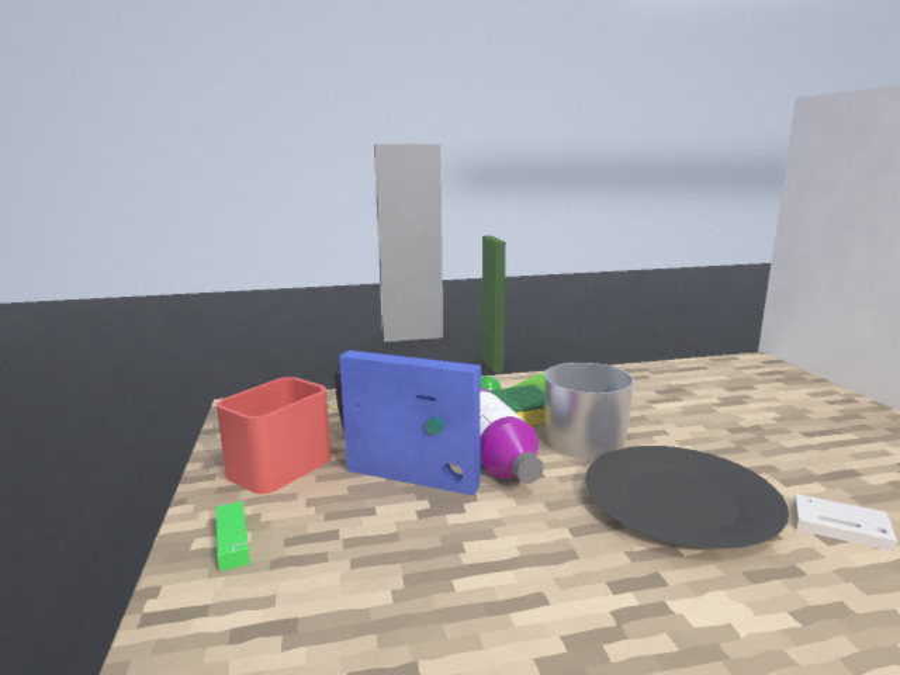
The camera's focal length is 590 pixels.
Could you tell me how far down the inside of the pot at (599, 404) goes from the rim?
8.1 centimetres.
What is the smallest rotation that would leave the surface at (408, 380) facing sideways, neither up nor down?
0°.
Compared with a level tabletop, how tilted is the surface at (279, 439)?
90°.
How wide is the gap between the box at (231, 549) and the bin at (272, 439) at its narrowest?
4.1 centimetres.
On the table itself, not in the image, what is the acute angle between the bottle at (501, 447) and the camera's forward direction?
20°.
